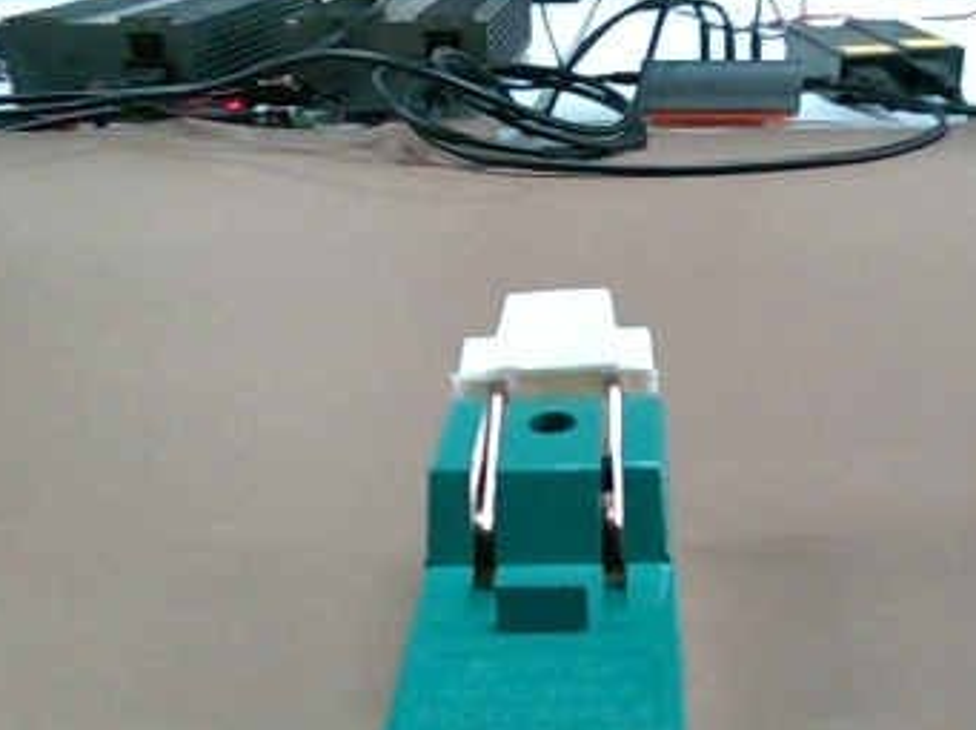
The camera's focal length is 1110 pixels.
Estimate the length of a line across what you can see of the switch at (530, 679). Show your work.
Physical span ≈ 4.3 cm
Endpoints: (399, 679), (682, 679)
Apparent span = 682 − 399 = 283 px
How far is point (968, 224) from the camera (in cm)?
45.4
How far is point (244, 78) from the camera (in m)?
0.61
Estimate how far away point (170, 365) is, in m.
0.34
